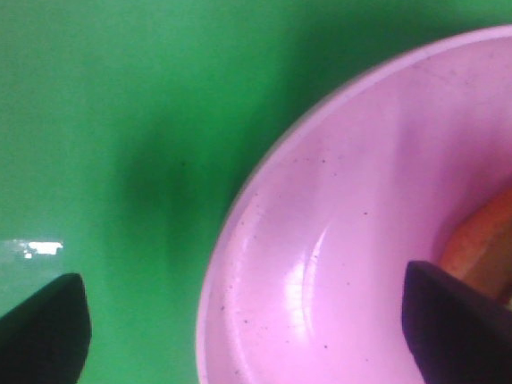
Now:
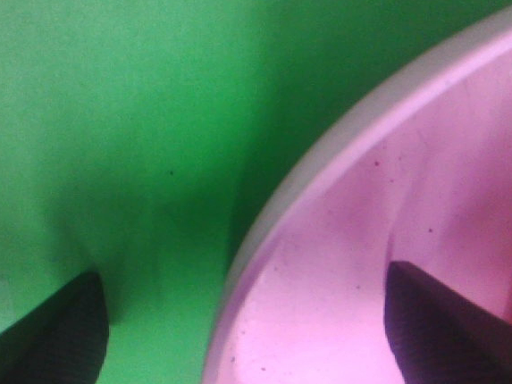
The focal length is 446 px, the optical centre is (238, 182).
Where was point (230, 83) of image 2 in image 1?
[224, 103]
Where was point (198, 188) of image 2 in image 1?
[201, 175]
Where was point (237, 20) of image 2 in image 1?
[229, 63]
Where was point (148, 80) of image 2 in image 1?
[172, 99]
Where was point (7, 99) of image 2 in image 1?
[82, 108]
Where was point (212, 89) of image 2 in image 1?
[212, 107]
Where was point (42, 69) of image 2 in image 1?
[106, 89]
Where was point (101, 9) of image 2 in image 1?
[146, 54]
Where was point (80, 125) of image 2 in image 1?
[126, 127]
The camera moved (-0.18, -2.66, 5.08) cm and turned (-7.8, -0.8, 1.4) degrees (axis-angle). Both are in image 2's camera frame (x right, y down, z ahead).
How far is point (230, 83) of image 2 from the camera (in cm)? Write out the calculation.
Match in image 1: (224, 103)
Lens distortion: small
Without the rotation = (224, 103) rotated by (7.8, 0.8, -1.4) degrees = (227, 39)
Shift in y = 39 - 83 = -44 px
Pixels from centre = 39 - 182 = -143 px
Depth = (focal length * move down - pixels from centre * move ahead) / shift = (446 * (-2.66) - (-143) * 5.08) / (-44) = (-1186.36 - (-726.44)) / (-44) = -459.92 / (-44) = 10.5 cm
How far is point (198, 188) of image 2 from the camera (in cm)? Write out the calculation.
Match in image 1: (201, 175)
Lens distortion: small
Without the rotation = (201, 175) rotated by (7.8, 0.8, -1.4) degrees = (206, 115)
Shift in y = 115 - 188 = -73 px
Pixels from centre = 115 - 182 = -67 px
Depth = (focal length * move down - pixels from centre * move ahead) / shift = (446 * (-2.66) - (-67) * 5.08) / (-73) = (-1186.36 - (-340.36)) / (-73) = -846 / (-73) = 11.6 cm
